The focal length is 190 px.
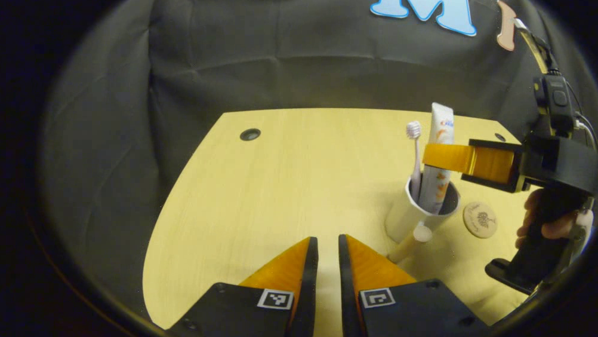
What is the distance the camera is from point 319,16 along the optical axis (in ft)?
1.288

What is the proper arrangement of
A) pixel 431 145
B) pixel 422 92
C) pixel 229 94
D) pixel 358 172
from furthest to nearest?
pixel 229 94 > pixel 422 92 > pixel 358 172 > pixel 431 145

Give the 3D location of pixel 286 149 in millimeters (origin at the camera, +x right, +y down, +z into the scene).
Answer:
(-30, -49, 434)

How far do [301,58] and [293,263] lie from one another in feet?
1.995

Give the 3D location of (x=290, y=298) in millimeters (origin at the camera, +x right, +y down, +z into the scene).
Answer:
(-7, 74, 74)

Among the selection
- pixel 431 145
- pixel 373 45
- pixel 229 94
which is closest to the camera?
pixel 431 145

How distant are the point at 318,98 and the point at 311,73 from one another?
0.335 feet

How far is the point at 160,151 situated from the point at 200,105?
443 mm

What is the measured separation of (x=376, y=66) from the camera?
0.479 m

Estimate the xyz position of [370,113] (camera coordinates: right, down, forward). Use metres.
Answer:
(0.222, -0.196, 0.539)

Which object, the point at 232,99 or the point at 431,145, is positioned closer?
the point at 431,145

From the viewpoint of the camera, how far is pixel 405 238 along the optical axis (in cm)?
18.1

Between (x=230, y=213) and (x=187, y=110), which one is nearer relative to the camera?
(x=230, y=213)

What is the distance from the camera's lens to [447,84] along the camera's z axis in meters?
0.448

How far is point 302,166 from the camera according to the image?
39.1cm

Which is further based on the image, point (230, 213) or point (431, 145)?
point (230, 213)

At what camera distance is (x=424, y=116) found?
0.518 m

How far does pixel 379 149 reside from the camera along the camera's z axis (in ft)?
1.351

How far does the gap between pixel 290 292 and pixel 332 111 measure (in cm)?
56.4

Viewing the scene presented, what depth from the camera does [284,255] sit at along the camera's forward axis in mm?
124

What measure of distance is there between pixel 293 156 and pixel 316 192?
0.120 m

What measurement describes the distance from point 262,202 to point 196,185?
0.168 metres

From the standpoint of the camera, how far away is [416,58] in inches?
16.58
